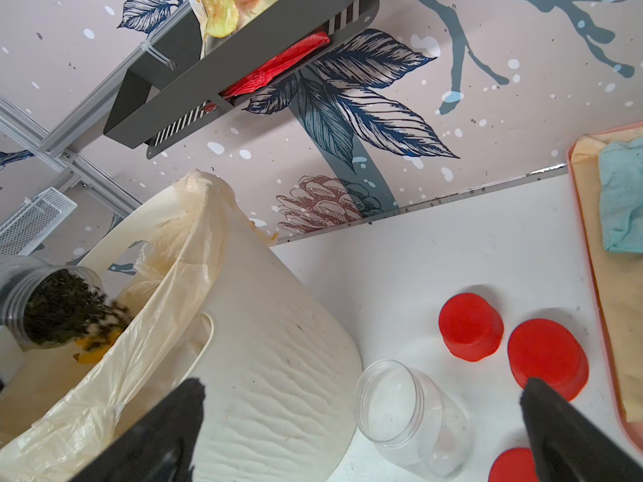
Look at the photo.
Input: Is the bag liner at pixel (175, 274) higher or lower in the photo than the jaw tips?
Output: The bag liner at pixel (175, 274) is higher in the photo.
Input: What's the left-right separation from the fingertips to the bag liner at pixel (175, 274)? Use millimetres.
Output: My estimate is 131 mm to the left.
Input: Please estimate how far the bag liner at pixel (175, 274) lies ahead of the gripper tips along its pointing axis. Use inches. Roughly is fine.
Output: Around 5 in forward.
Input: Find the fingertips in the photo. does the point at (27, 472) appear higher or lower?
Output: In the photo, the point at (27, 472) appears lower than the fingertips.
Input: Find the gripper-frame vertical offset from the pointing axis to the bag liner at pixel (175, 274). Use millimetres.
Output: The gripper should go 53 mm down.
